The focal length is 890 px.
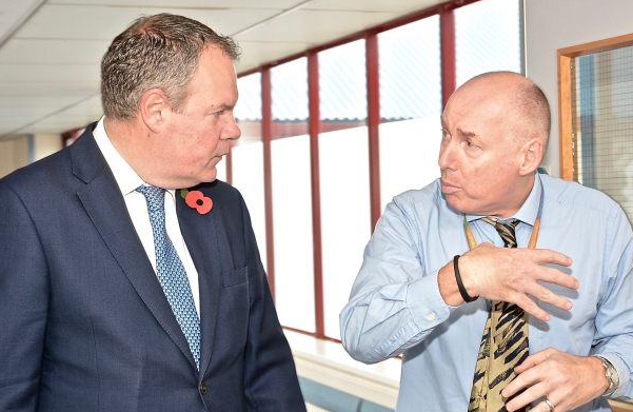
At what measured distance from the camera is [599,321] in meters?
2.06

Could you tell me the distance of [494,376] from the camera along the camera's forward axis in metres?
1.92

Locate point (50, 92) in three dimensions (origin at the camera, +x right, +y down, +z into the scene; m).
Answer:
(-2.71, -1.16, 9.03)

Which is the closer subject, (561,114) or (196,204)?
(196,204)

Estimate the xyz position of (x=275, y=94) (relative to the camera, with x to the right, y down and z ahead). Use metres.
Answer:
(-0.37, -1.00, 7.96)

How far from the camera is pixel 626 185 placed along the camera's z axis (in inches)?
103

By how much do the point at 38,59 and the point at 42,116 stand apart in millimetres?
4799

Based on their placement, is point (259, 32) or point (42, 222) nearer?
point (42, 222)

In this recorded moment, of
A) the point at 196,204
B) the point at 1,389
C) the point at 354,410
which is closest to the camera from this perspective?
the point at 1,389

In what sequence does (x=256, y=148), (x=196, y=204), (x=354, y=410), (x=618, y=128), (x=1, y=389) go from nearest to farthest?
1. (x=1, y=389)
2. (x=196, y=204)
3. (x=618, y=128)
4. (x=354, y=410)
5. (x=256, y=148)

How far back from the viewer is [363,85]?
6.51 metres

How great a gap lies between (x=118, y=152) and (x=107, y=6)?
350cm

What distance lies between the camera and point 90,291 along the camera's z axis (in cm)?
166

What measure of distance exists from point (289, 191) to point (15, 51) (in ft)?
8.57

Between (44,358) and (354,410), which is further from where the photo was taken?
(354,410)

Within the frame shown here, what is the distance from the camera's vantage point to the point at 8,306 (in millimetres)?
1585

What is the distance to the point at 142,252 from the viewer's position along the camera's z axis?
1.73 metres

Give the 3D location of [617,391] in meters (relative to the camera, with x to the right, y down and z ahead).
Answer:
(0.64, 0.40, 1.90)

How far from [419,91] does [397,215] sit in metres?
3.88

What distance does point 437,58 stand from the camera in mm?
5681

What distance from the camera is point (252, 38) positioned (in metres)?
6.47

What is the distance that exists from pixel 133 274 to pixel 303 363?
16.2 feet

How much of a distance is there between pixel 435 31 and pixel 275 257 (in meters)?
3.25
